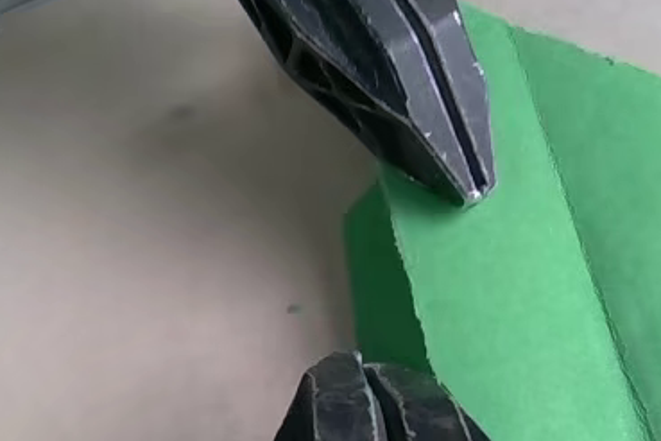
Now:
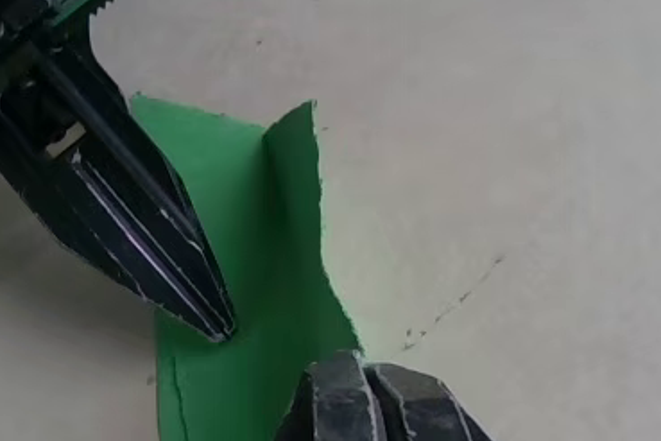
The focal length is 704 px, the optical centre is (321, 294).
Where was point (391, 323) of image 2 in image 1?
hidden
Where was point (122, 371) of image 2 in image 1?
[238, 282]
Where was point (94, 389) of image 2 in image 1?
[201, 296]
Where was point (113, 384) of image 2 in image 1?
[226, 294]
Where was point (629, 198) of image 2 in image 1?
out of view
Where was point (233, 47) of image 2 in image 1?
out of view
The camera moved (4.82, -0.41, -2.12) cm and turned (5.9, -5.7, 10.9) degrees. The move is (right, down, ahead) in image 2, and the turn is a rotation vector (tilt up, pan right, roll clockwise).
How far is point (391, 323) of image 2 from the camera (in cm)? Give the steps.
Same point in image 1: hidden, so can't triangulate
Depth by eye ~ 15.7 cm
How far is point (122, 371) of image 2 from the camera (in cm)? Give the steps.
Same point in image 1: (238, 282)
Lens distortion: small
Corrected for the turn = (238, 282) rotated by (-5.9, 5.7, -10.9) degrees = (314, 363)
Parallax in x = 314 - 122 = 192 px
Pixels from centre = 314 - 321 = -7 px
Depth = (focal length * move right - pixels from centre * move ahead) / parallax = (704 * 4.82 - (-7) * (-2.12)) / 192 = (3393.28 - 14.84) / 192 = 3378.44 / 192 = 17.6 cm
